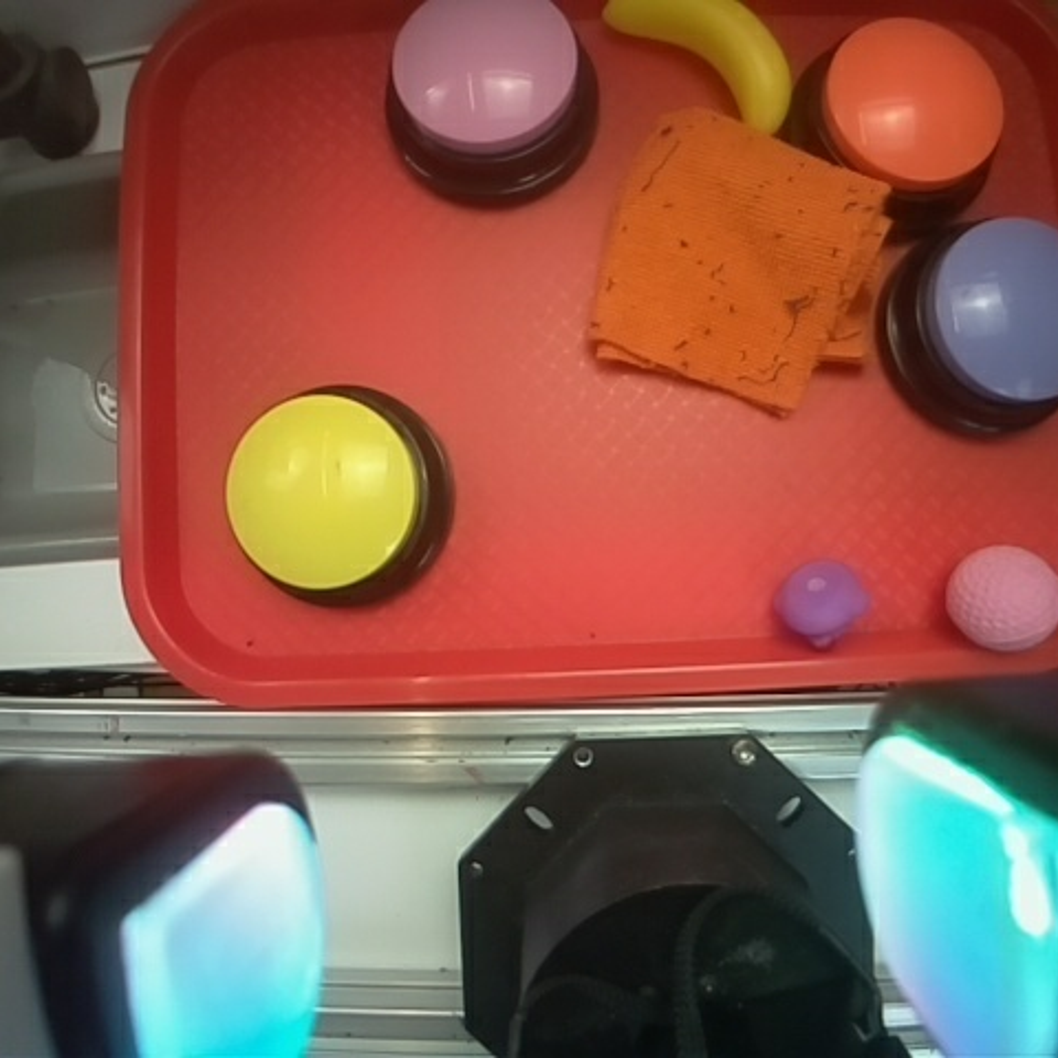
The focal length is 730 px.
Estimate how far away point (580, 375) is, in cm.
29.2
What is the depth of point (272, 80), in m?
0.296
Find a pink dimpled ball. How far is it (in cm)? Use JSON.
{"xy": [1008, 596], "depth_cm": 26.0}
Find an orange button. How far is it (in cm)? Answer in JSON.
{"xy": [913, 100], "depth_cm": 26.6}
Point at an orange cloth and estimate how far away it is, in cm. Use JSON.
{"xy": [739, 254], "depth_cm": 27.3}
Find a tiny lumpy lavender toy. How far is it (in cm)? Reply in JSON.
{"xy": [825, 596], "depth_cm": 26.9}
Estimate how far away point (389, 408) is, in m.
0.271
